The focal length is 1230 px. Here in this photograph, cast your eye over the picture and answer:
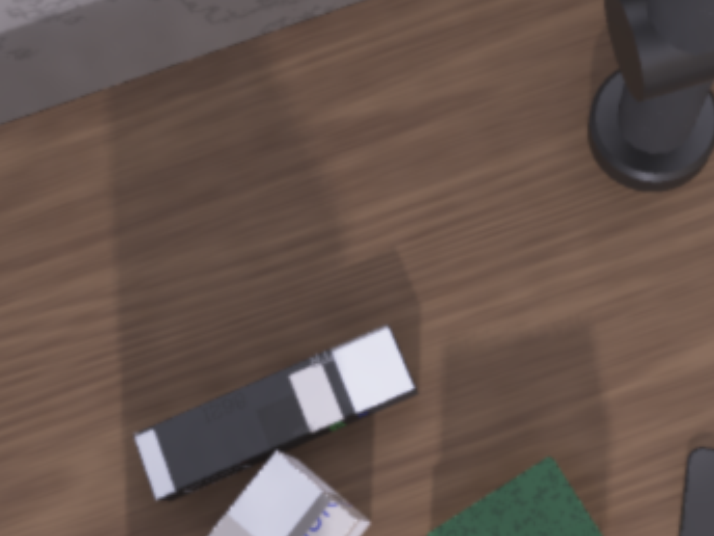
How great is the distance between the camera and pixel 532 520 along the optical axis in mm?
781

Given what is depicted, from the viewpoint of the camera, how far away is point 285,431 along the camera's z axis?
804 millimetres

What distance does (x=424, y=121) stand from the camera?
878 millimetres

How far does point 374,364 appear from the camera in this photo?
806 millimetres

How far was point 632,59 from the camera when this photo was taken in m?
0.67

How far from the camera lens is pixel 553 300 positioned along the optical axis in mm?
839

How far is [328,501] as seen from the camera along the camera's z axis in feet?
2.46
